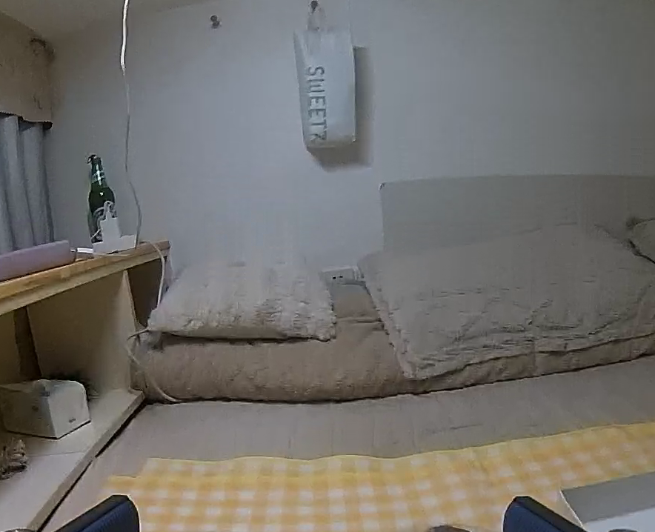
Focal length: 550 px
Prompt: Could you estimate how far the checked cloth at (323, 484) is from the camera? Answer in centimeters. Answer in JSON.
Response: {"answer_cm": 70.2}

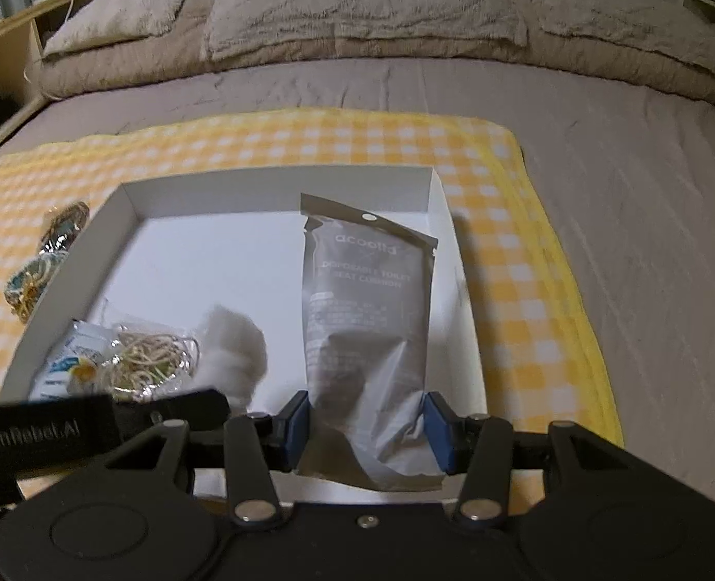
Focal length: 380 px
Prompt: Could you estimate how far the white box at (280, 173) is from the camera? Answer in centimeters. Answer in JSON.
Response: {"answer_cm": 33.5}

